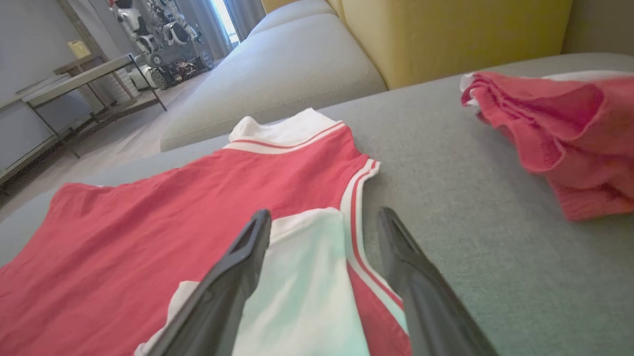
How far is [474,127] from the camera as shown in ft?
0.810

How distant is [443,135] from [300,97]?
391 millimetres

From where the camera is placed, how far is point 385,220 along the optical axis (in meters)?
0.097

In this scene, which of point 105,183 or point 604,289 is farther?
point 105,183

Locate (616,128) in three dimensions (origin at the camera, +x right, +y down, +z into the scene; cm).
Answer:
(13.5, -2.3, 11.3)

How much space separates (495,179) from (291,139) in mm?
207

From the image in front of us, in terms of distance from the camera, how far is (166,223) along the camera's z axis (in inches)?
9.57

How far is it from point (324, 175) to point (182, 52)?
3.517 m

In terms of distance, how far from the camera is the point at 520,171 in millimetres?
190

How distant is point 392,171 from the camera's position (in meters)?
0.226

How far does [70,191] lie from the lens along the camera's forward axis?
0.338 meters

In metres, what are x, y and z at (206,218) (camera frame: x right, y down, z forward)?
(-0.098, 0.036, 0.234)

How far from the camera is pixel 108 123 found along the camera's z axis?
2.300 m

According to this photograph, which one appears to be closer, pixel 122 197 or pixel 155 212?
pixel 155 212

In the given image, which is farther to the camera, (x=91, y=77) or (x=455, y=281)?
(x=91, y=77)

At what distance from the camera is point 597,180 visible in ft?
0.420

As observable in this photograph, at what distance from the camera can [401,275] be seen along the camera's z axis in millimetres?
78

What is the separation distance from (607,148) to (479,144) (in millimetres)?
108

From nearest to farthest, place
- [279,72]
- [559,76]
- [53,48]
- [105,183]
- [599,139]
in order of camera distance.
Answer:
[599,139]
[559,76]
[105,183]
[279,72]
[53,48]

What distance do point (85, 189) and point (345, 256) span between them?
36.5 cm

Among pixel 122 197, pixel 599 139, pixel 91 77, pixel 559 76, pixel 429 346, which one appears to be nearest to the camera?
pixel 429 346

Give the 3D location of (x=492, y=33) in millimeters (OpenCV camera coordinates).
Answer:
(300, -248, 456)

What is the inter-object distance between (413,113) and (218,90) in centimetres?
56.7
